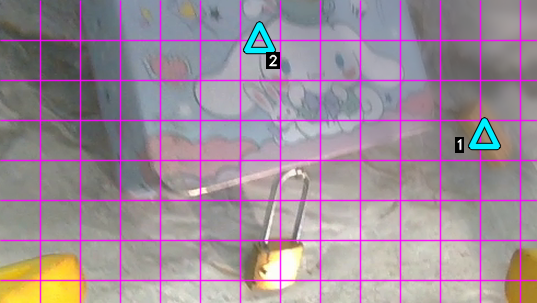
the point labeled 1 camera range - 39 centimetres
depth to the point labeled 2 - 20 centimetres
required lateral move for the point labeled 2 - left
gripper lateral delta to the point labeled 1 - right by 18 centimetres
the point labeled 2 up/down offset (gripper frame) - up by 2 centimetres
